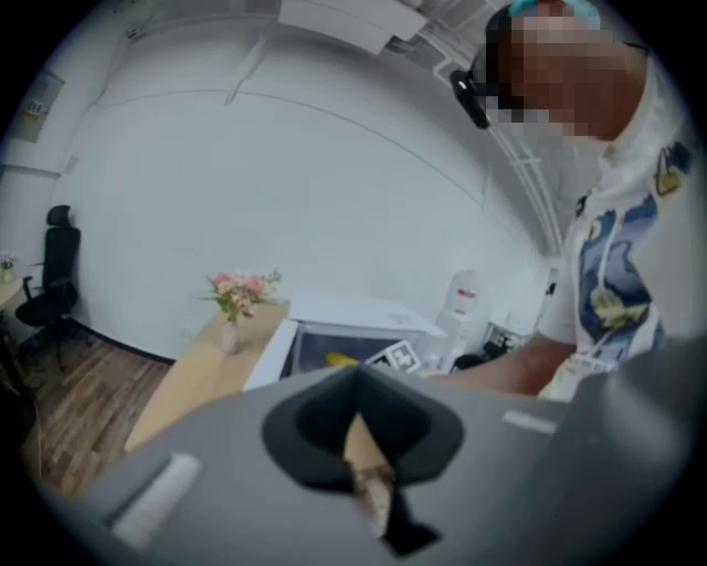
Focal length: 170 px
Looking at this photo, what's the depth of point [238, 243]?
It's roughly 878 mm from the lens.

Guess how far point [375, 176] is from the lens.
It's 1104 mm away.

What's the z-distance of point [304, 275] from the camera?
The depth is 1083 mm.

